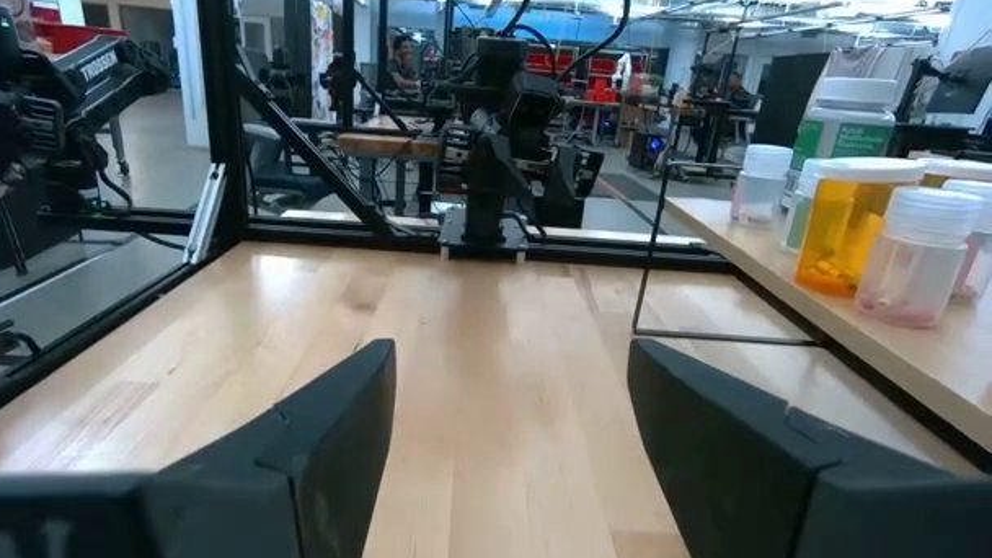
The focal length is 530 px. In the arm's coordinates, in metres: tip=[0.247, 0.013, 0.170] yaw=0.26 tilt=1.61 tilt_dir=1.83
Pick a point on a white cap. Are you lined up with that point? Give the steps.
White cap: pixel (845, 168)
Spot straight below the gripper: below the image
Gap right in the image ≈ 0.180 m
Gap up in the image ≈ 0.170 m
Image right, in the arm's axes = (cos(yaw), sin(yaw)) = (cos(0.26), sin(0.26)) = (0.966, 0.257)
Image up, in the arm's axes = (-sin(yaw), cos(yaw)) = (-0.257, 0.966)
Move = gap right * image right + gap up * image up = 0.180 * (0.966, 0.257) + 0.170 * (-0.257, 0.966) = (0.130, 0.210) m
Target = tip + move = (0.247, 0.013) + (0.130, 0.210) = (0.377, 0.223) m
Distance to move = sqrt(0.130^2 + 0.210^2) = 0.247 m
Lined up (within 0.02 m)? 0.247 >= 0.02, so no
